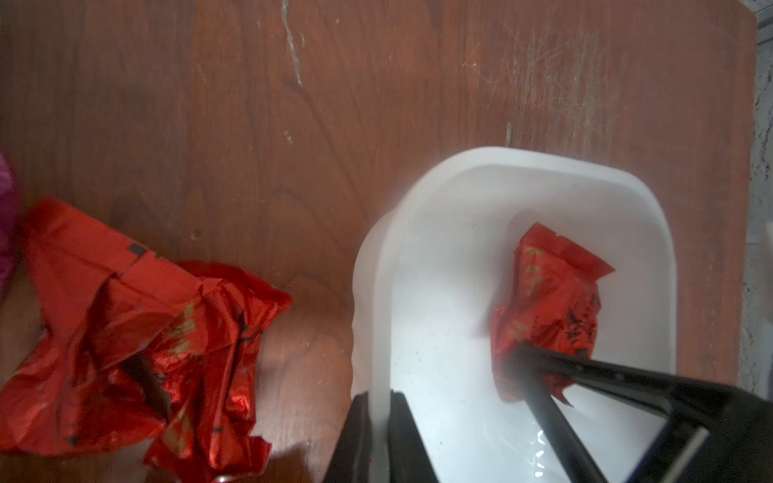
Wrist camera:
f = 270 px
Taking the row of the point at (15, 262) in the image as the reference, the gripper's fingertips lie below it.
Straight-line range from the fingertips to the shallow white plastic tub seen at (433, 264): 8 cm.
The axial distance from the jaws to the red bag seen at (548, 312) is 6 cm.
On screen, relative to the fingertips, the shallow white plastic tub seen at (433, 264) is higher.
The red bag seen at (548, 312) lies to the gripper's right.
